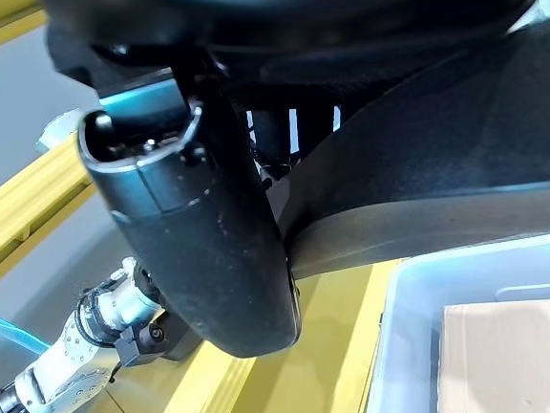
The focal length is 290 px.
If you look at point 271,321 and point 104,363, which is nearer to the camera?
point 271,321

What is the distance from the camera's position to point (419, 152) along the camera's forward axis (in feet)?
0.211

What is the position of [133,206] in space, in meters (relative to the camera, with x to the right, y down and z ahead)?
(-0.031, 0.000, 0.065)

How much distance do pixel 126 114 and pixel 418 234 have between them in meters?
0.074

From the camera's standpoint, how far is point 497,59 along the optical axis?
0.054 metres

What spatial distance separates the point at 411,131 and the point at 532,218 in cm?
3.1

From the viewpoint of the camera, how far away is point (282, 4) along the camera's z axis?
0.147 feet

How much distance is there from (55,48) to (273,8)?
46 millimetres

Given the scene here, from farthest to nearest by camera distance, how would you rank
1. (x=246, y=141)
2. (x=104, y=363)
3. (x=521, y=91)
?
(x=104, y=363) > (x=246, y=141) > (x=521, y=91)

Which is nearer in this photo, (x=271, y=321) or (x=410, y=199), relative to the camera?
(x=410, y=199)

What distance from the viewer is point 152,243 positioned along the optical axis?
7.1 cm

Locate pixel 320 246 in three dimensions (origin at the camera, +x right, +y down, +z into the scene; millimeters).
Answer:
(13, 12, 83)

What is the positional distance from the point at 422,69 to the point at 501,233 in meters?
0.042

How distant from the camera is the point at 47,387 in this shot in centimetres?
29.9

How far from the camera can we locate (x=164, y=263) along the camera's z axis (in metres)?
0.075

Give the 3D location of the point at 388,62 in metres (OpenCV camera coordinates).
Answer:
(0.022, -0.027, 0.055)

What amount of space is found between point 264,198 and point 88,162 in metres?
0.040

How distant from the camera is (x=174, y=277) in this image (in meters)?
0.078

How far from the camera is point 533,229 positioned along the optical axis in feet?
0.202

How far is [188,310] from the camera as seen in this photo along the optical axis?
86mm

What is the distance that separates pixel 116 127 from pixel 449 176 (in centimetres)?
7.2

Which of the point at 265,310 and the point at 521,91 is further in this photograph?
the point at 265,310

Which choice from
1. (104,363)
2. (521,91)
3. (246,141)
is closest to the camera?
(521,91)
